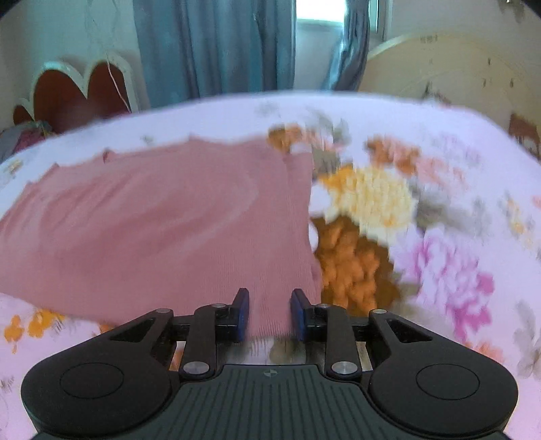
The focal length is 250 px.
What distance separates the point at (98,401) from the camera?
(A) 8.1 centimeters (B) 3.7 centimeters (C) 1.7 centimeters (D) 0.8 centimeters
(B)

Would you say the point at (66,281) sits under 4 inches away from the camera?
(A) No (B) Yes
(A)

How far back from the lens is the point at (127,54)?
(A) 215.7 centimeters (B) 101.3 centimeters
(B)

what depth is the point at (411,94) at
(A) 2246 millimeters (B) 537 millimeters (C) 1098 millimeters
(C)

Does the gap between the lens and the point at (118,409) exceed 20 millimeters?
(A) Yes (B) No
(A)

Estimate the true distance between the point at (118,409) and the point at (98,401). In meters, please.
0.006 meters.

